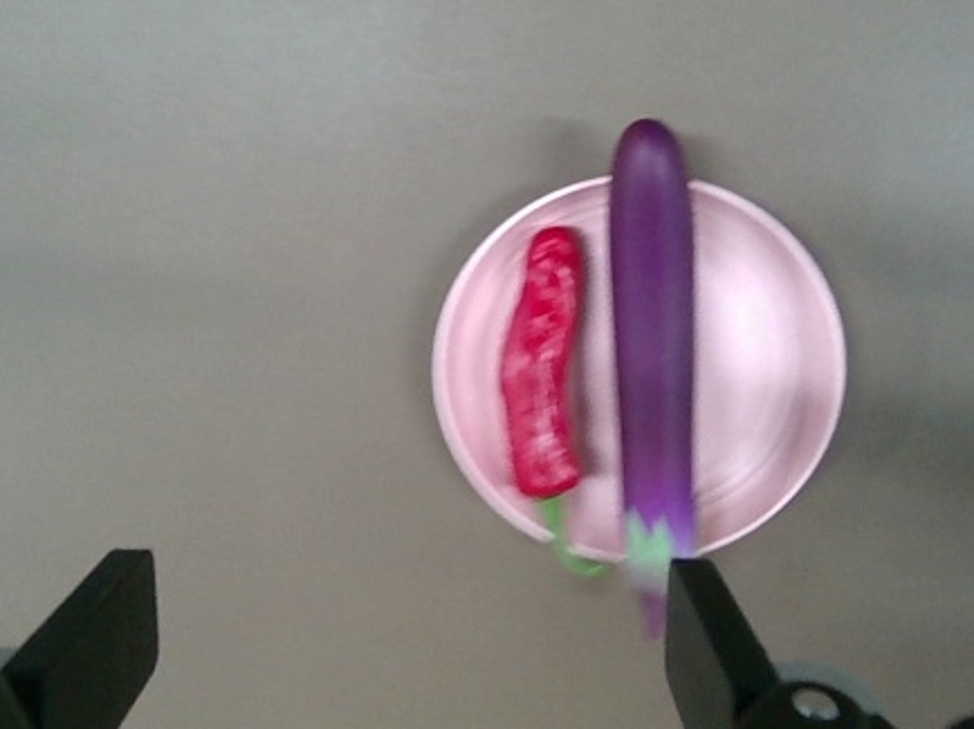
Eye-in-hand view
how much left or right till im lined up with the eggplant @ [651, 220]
From here, 8.9 centimeters to the right.
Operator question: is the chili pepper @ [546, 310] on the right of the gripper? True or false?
true
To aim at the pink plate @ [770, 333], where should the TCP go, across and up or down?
Shift it 16.1 centimeters to the right and 1.3 centimeters up.
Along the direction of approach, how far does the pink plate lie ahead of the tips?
26.9 centimeters.
